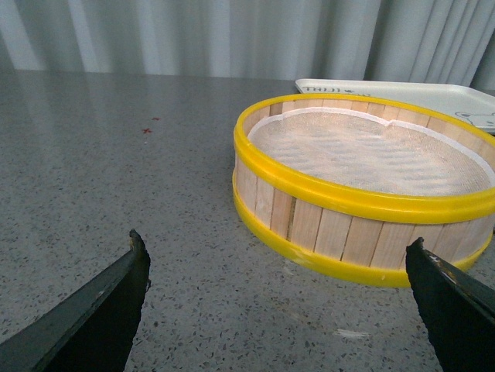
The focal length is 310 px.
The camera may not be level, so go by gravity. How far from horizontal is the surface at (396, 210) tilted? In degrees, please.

68 deg

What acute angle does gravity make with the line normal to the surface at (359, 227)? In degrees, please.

89 deg

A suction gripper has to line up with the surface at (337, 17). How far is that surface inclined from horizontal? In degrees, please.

83 deg

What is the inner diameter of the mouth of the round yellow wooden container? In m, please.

0.214 m

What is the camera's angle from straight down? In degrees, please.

59 deg

